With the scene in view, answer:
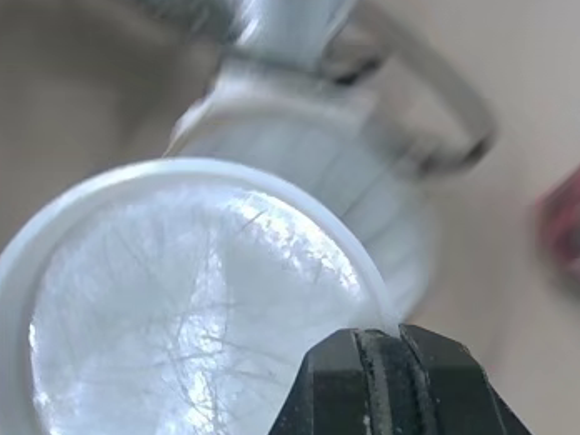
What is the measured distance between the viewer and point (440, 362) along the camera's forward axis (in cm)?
7.6

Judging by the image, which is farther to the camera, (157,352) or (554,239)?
(554,239)

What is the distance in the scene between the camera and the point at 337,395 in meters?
0.070

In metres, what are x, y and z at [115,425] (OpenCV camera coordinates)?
(-0.030, 0.035, 0.108)

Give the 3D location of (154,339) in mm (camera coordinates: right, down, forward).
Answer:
(-23, 21, 111)

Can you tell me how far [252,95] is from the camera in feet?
0.791

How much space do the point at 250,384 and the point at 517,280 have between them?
0.263 m

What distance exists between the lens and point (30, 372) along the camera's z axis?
0.358 feet

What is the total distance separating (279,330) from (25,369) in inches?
1.68

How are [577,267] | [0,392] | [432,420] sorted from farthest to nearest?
[577,267]
[0,392]
[432,420]

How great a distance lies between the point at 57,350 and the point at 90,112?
22.9 centimetres

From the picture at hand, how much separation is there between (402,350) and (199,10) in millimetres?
246

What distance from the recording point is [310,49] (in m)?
0.278

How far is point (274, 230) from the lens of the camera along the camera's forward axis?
111 mm

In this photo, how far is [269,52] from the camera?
0.274 m

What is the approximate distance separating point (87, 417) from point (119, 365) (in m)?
0.010

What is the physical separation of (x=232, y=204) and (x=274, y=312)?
2.0 cm

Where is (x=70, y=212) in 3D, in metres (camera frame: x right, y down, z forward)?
(-0.035, -0.001, 0.107)

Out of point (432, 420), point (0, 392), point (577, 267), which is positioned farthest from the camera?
point (577, 267)

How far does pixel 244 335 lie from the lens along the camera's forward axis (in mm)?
112

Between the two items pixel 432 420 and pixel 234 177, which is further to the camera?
pixel 234 177

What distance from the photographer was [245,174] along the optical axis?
4.31 inches
